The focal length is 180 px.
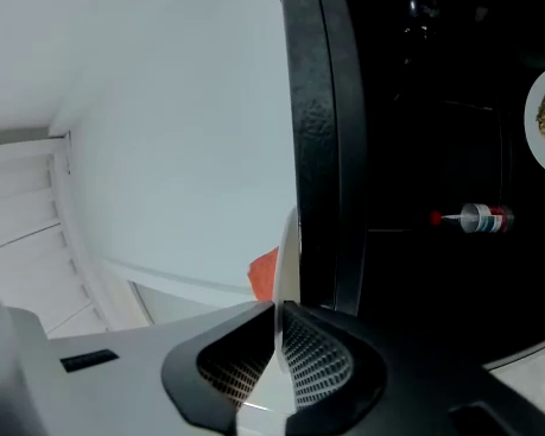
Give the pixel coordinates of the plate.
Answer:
[286, 248]

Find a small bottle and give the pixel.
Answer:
[474,219]

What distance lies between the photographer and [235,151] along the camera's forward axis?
0.495m

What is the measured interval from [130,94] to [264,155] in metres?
0.686

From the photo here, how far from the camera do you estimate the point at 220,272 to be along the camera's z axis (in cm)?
66.6

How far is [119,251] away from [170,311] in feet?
1.885

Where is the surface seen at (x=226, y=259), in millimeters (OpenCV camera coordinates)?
(-167, 150, 633)

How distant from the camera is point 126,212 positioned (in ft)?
2.512

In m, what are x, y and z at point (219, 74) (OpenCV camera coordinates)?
(-0.161, -0.420, 0.433)

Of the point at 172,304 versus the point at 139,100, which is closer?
the point at 139,100

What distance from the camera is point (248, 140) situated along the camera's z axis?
18.64 inches

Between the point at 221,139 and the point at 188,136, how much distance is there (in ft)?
0.438

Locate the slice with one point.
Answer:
(264,273)

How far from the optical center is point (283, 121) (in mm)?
430

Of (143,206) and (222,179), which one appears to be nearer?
(222,179)

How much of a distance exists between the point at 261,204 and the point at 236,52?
1.486 feet

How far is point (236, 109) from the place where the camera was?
1.492 feet

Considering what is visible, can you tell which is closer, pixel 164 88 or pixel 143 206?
pixel 164 88

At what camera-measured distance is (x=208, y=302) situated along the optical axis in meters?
0.740

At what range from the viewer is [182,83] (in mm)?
475
